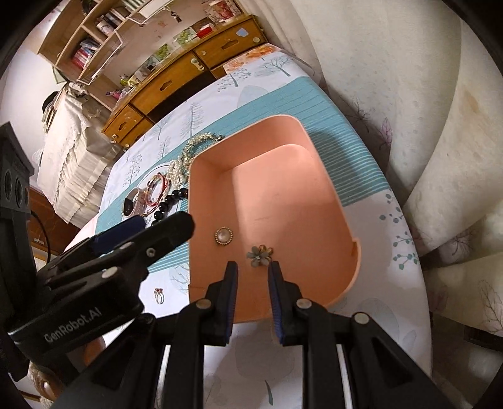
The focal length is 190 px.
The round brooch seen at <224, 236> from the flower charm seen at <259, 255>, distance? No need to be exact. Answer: 4 centimetres
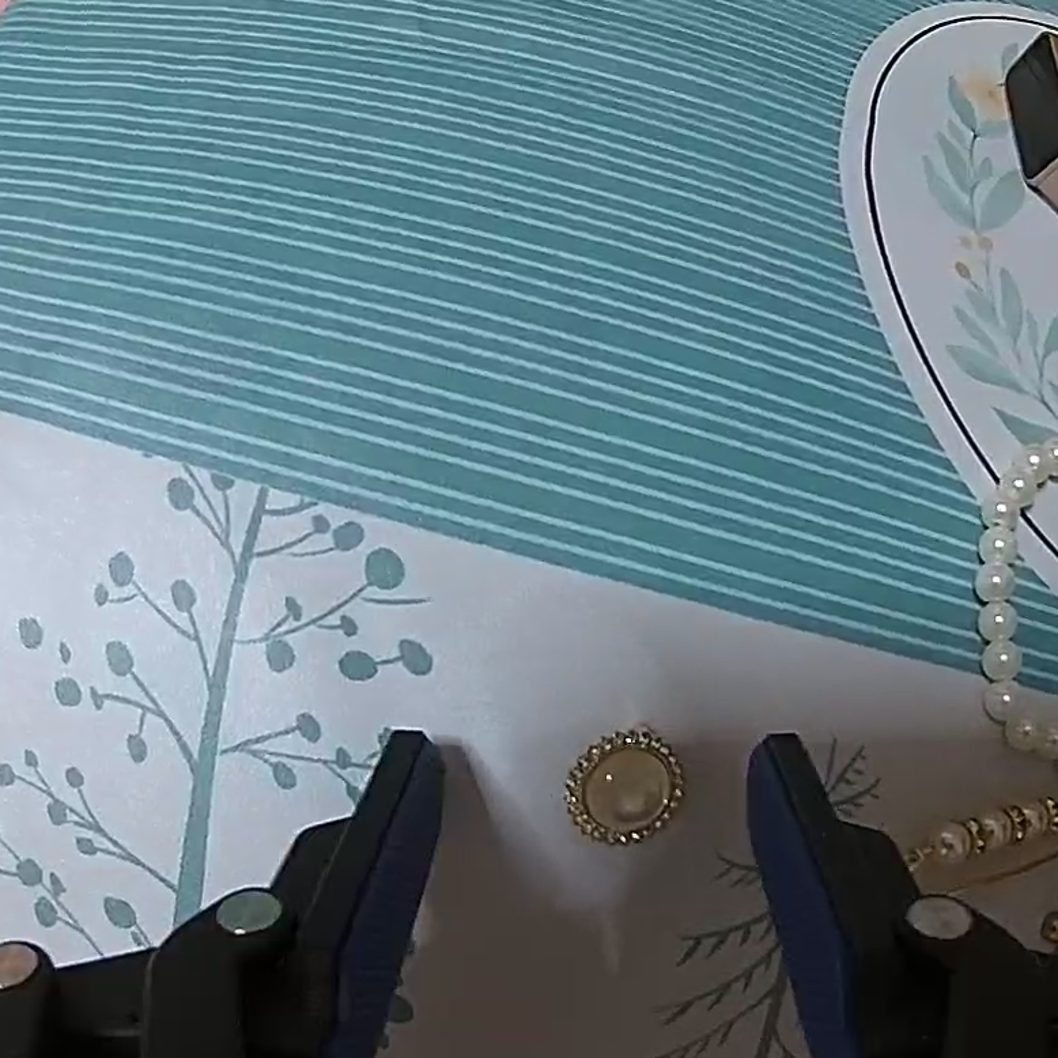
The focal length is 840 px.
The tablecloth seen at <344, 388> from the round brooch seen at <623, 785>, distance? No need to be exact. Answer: 8 centimetres
